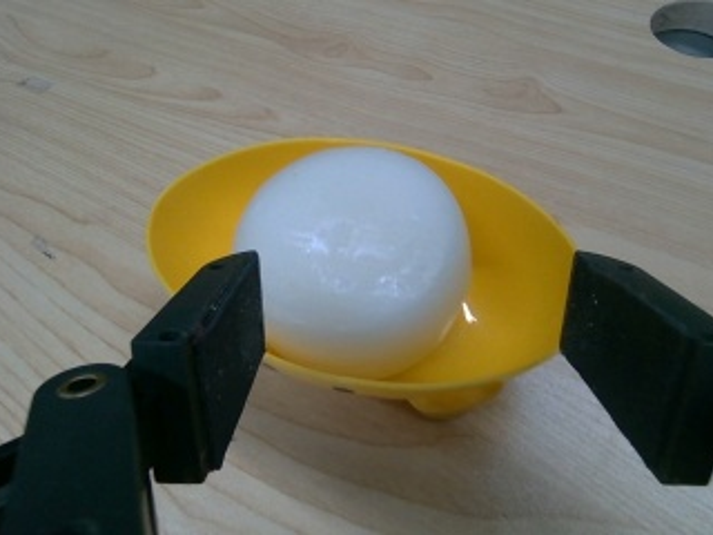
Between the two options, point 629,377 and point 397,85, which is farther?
point 397,85

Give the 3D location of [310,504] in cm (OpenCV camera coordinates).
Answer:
(-1.4, 7.5, 15.3)

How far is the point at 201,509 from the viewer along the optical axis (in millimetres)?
156

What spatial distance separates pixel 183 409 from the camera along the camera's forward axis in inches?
2.74

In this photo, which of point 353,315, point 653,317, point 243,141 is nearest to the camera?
point 653,317

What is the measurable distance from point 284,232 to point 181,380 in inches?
2.62

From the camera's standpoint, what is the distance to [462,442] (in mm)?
157

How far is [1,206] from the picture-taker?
23.9 cm

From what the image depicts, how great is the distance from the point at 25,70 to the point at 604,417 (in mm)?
354

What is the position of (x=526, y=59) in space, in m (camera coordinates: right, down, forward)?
(0.090, -0.110, 0.250)

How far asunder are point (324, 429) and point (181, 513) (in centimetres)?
5.2

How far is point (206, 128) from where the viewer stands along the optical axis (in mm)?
250

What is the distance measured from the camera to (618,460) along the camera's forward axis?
148mm

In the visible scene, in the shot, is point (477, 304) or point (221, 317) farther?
point (477, 304)

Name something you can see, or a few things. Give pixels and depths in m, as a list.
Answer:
- white ball (357, 268): 0.123 m
- small yellow bowl (513, 302): 0.142 m

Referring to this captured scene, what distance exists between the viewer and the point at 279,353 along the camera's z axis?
0.129 m

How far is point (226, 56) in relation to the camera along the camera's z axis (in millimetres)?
280

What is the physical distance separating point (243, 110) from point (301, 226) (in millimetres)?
149
